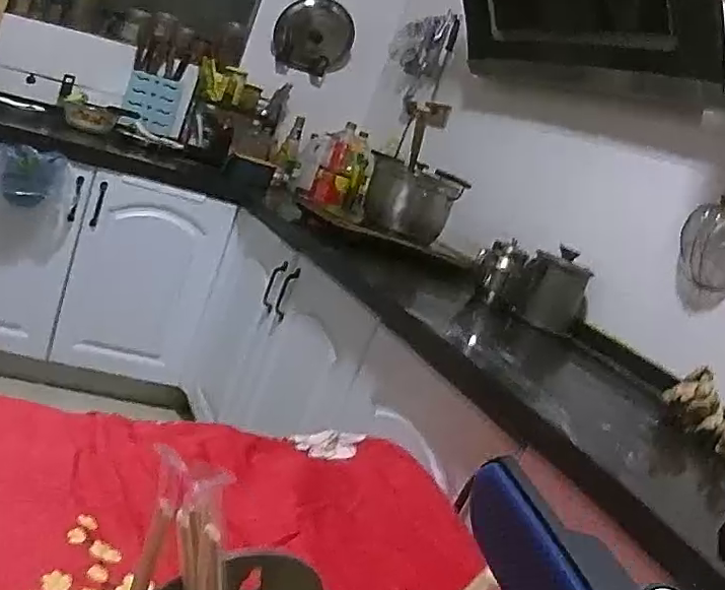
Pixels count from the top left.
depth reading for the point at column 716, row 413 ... 88 cm
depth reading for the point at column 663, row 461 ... 69 cm
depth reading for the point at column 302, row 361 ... 124 cm
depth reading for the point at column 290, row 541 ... 53 cm
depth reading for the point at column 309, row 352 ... 122 cm
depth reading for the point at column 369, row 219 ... 153 cm
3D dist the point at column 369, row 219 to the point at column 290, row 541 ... 108 cm
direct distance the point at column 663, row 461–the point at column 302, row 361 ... 75 cm
